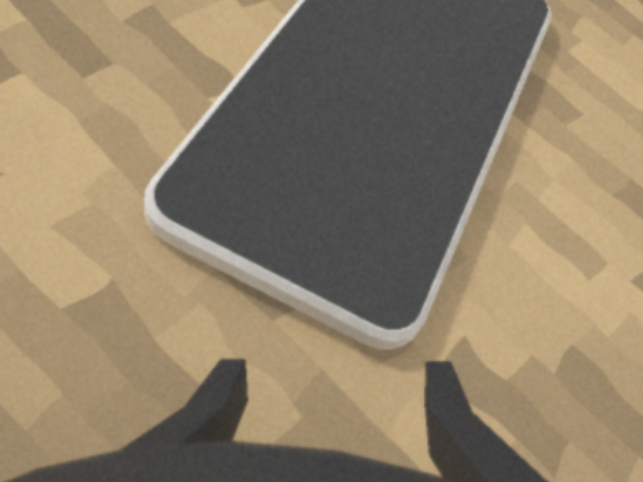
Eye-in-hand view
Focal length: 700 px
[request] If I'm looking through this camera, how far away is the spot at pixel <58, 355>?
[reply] 14.5 cm.
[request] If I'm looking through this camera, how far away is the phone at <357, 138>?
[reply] 18.1 cm.
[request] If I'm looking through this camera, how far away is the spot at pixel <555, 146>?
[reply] 20.7 cm.
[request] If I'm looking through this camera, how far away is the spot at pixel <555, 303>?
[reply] 17.7 cm.
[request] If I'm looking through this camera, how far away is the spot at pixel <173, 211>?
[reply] 15.8 cm.
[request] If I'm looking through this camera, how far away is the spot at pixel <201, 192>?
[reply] 16.3 cm.
